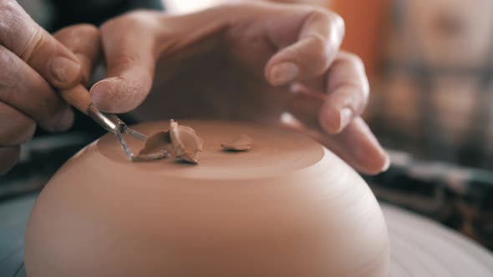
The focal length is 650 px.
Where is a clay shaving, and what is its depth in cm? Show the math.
Position in the image: (173, 144)
Edges: (139, 152), (202, 141)
Size in the image = sqrt((202 - 139)^2 + (152 - 141)^2) = 64 px
Real size ≈ 2.9 cm
Distance = focal length * real size / size in the image = 650 * 2.9 / 64 = 29.5 cm
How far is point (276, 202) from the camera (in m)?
0.277
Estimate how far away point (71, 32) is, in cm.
38.7
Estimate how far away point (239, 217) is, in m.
0.270
